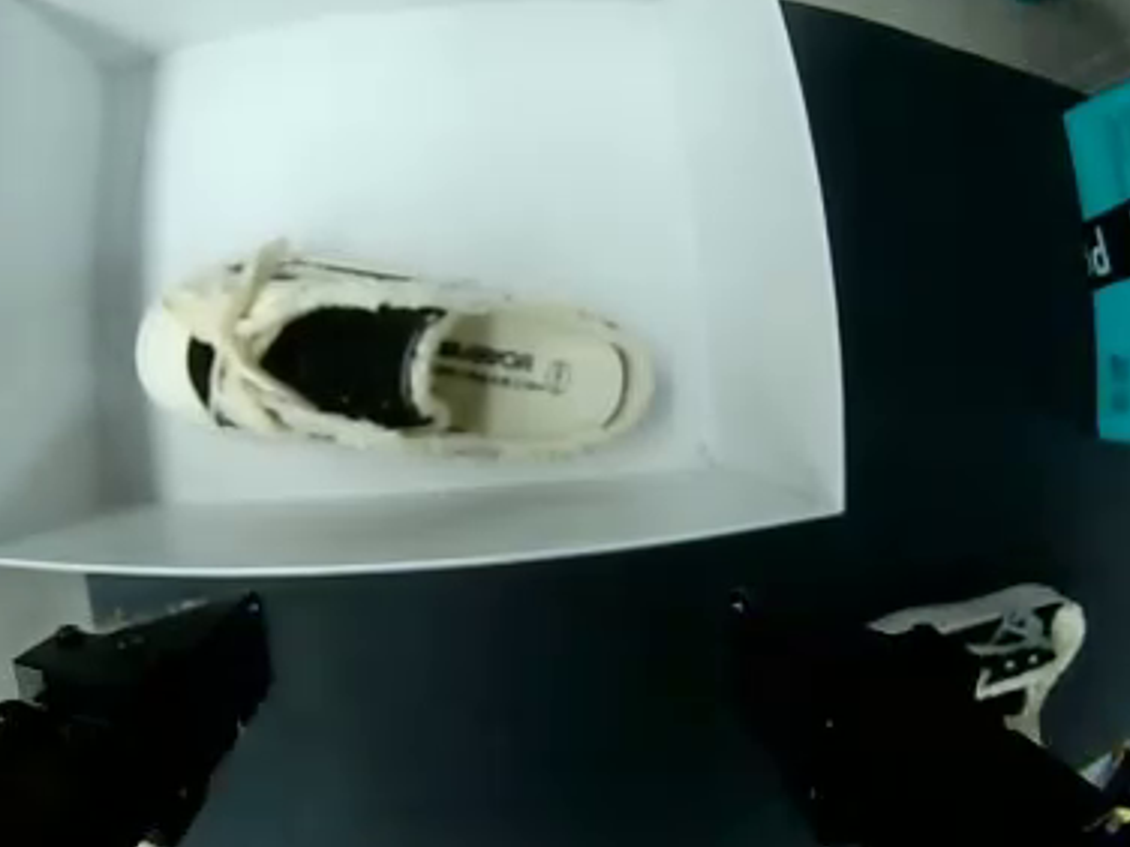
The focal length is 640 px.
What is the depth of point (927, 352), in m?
0.347
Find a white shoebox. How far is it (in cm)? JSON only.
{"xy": [497, 64], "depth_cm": 34.0}
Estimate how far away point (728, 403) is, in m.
0.318
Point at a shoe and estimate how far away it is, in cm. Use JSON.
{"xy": [277, 343], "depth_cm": 28.9}
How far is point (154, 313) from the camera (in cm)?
28.9
